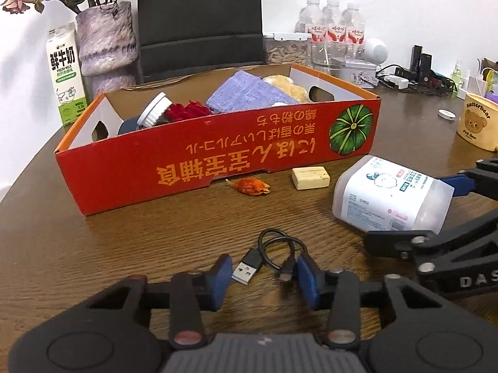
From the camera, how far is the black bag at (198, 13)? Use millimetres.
The camera is 421 mm from the black bag at (198, 13).
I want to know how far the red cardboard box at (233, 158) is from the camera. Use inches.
Its depth is about 9.2 in.
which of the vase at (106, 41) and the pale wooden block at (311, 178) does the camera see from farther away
That would be the vase.
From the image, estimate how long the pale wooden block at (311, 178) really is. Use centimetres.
Around 3.5 cm long.
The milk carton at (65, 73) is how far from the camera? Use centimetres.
The milk carton at (65, 73) sits about 40.1 cm away.
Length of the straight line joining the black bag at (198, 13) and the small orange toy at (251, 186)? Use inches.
Best guess: 16.6 in.
